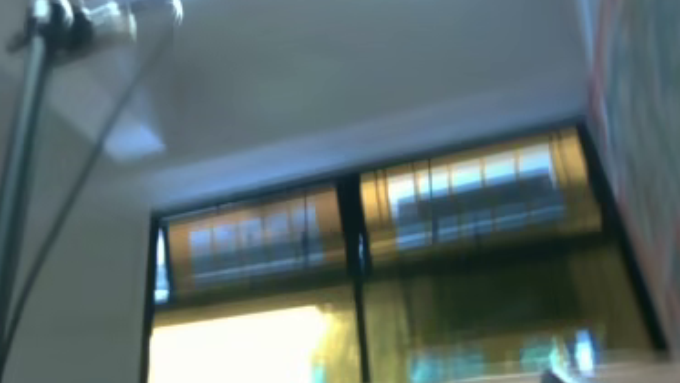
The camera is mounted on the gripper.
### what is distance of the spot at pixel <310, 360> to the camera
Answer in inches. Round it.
~126in

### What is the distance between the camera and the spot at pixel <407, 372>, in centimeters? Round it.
~304cm

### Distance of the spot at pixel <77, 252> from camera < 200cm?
No

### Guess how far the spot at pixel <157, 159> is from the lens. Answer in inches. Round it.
~136in

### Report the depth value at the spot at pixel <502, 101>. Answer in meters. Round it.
~3.13m

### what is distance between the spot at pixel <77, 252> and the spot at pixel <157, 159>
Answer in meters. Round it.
~0.91m

